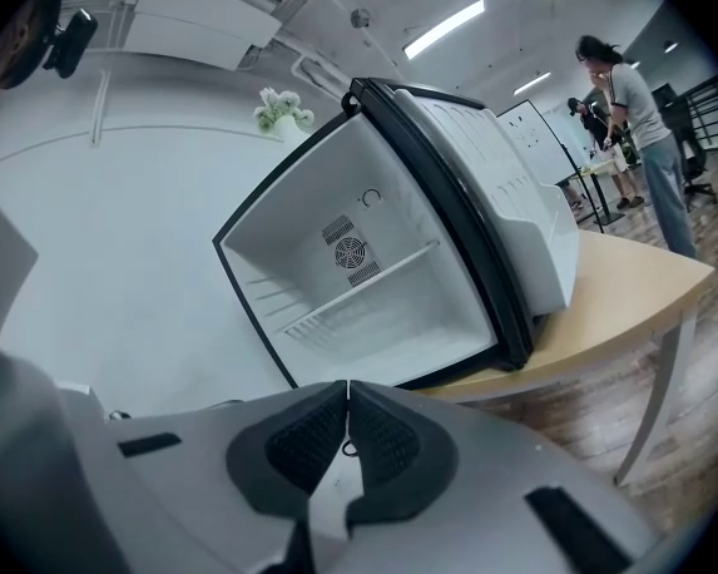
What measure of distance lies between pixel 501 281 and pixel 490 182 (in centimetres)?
15.9

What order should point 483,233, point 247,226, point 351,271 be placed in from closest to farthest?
point 483,233 → point 247,226 → point 351,271

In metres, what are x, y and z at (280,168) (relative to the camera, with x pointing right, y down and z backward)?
(-0.139, -0.213, -0.291)

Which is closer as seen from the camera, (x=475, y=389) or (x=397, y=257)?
(x=475, y=389)

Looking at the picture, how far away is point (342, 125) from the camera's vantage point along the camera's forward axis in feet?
0.828

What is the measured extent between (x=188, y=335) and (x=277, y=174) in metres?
0.505

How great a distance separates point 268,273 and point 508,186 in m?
0.541

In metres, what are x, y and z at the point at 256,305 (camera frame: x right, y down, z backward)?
(-0.219, 0.038, -0.370)

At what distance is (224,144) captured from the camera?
2.546ft

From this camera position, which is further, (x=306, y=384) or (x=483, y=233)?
(x=306, y=384)

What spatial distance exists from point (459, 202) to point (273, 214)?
35.3cm

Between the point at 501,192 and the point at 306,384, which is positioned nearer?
the point at 501,192

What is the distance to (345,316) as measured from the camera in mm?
536

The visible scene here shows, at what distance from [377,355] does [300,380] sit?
190 mm

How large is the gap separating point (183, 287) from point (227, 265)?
0.915 ft

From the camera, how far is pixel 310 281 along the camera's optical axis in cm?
55.5

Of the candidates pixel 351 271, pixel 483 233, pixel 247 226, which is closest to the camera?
pixel 483 233

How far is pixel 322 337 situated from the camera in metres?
0.510

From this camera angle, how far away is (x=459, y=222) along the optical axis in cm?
21.5

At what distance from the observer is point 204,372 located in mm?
416

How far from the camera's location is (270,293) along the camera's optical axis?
1.375 feet

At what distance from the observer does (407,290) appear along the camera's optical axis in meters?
0.470

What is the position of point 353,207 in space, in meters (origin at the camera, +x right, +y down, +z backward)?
(-0.012, -0.212, -0.483)
